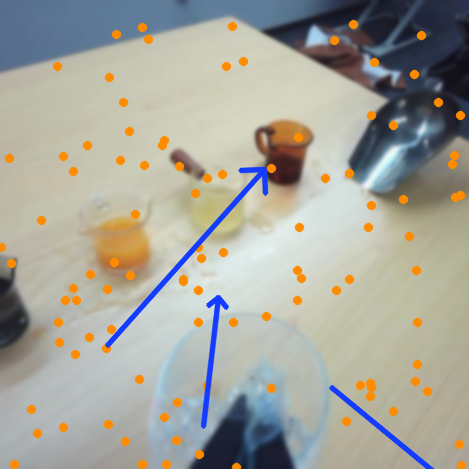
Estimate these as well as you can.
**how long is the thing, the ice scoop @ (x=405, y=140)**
approximately 17.2 centimetres

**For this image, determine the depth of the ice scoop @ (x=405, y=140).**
approximately 60.2 centimetres

